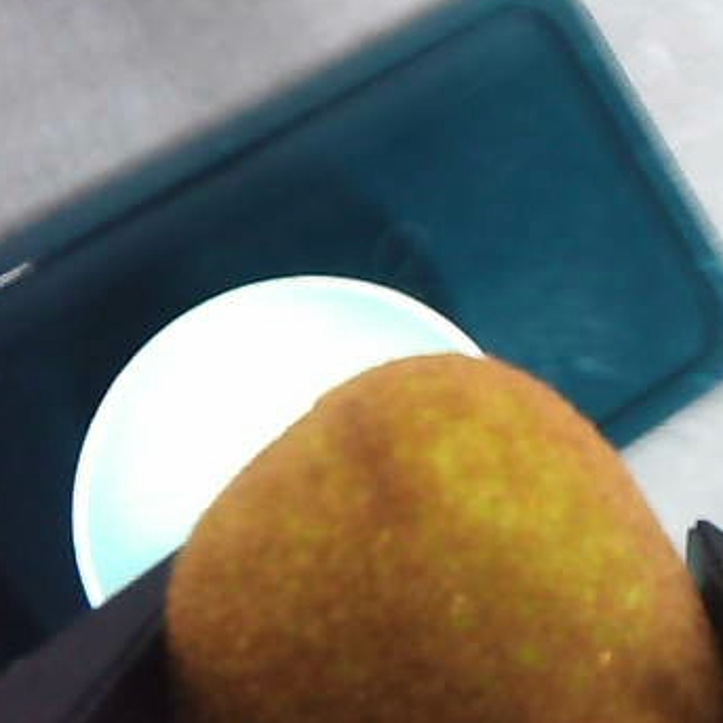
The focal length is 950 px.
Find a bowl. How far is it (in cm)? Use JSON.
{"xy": [224, 414], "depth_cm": 29.3}
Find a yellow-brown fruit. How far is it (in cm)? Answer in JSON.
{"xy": [450, 603], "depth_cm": 8.3}
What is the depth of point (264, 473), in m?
0.096
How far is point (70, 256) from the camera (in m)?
0.302
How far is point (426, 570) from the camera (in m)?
0.084
